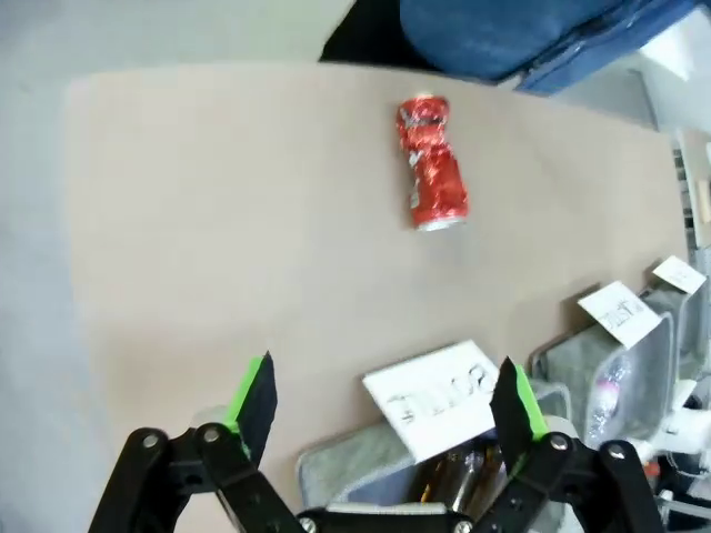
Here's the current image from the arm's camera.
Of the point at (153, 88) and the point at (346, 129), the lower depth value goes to the point at (153, 88).
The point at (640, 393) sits 565 mm from the camera.
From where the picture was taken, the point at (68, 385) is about 259 mm away.
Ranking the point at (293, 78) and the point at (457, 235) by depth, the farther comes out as the point at (457, 235).
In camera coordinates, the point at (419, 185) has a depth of 373 mm.
